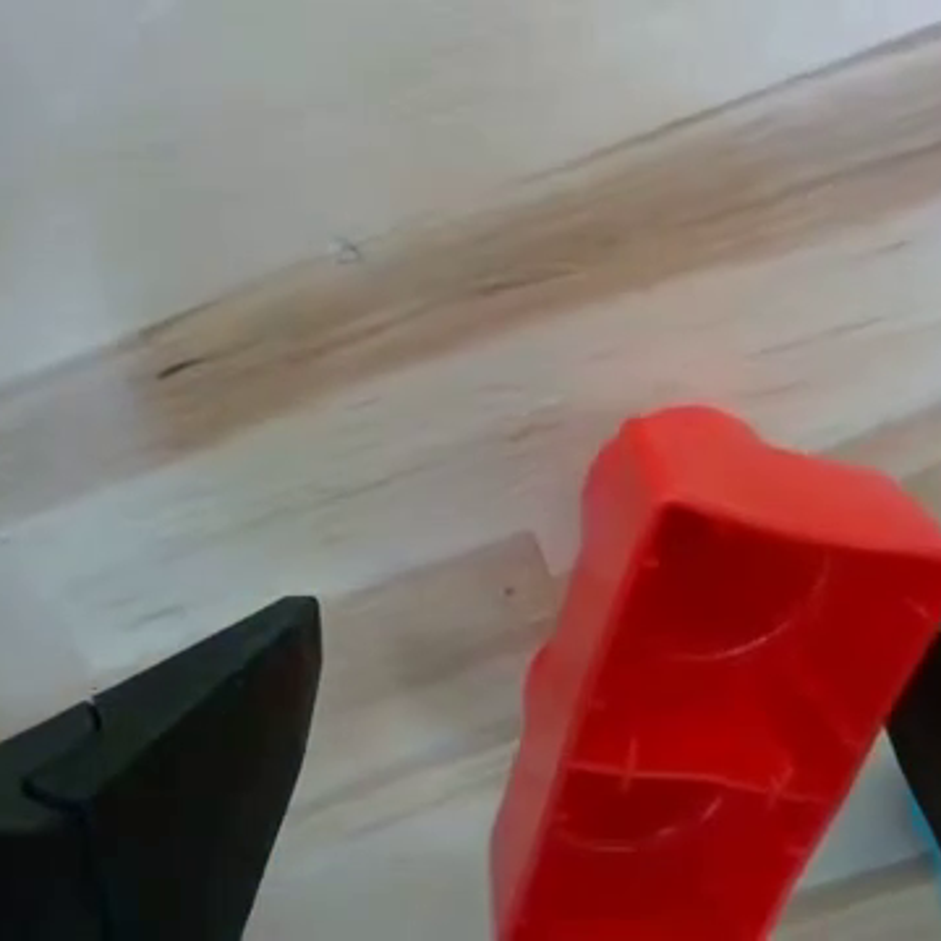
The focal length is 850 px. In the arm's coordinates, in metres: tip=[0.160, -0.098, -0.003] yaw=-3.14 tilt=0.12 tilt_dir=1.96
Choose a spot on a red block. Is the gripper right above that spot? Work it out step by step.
Red block: at (725, 683)
Where the gripper would land: (600, 625)
Error right in the picture: about 0.009 m
Error up in the picture: about 0.012 m (measured parallel to the ground, though from here the point appears below the landing spot)
Picture right, in the arm's axes = (cos(yaw), sin(yaw)) = (cos(-3.14), sin(-3.14)) = (-1.000, -0.002)
Picture up, in the arm's axes = (-sin(yaw), cos(yaw)) = (0.002, -1.000)
Move = error right * picture right + error up * picture up = 0.009 * (-1.000, -0.002) + 0.012 * (0.002, -1.000) = (-0.009, -0.012) m
Target = tip + move = (0.160, -0.098) + (-0.009, -0.012) = (0.151, -0.110) m
Length of the move = sqrt((-0.009)^2 + (-0.012)^2) = 0.015 m
Lined up (within 0.02 m)? 0.015 < 0.02, so yes
